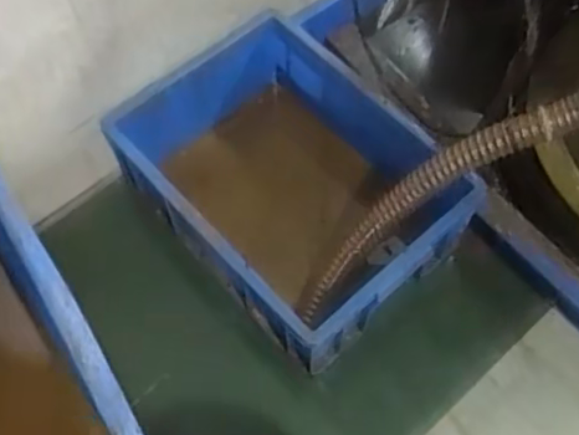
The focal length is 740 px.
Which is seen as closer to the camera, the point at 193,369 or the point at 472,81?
the point at 193,369

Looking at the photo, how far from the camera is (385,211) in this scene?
3.454 ft

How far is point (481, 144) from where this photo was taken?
3.206ft

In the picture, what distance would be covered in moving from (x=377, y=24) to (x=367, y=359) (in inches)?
27.22

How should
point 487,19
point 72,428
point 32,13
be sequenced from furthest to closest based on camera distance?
1. point 487,19
2. point 32,13
3. point 72,428

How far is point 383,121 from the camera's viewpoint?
1.164 metres

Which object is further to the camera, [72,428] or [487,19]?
[487,19]

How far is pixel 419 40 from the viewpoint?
70.79 inches

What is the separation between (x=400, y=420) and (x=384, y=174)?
0.400 meters

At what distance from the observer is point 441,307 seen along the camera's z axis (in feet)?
3.799

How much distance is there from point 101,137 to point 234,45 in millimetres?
255

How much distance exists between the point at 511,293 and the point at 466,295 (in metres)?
0.070

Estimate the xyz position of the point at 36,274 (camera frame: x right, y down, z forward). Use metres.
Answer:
(-0.188, 0.042, 0.558)

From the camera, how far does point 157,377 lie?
1.100m

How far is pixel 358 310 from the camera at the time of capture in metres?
0.982

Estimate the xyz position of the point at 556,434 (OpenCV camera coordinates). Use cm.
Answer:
(38.5, 31.3, 105.8)

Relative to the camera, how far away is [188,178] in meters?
1.232

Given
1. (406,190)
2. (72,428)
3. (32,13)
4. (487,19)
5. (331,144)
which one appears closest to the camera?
(72,428)

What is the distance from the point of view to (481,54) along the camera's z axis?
74.26 inches

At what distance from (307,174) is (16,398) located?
2.457 feet

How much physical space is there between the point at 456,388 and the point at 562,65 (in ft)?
1.670

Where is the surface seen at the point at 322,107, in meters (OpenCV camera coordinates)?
(0.055, -0.185, 1.234)

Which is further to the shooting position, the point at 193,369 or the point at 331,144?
the point at 331,144
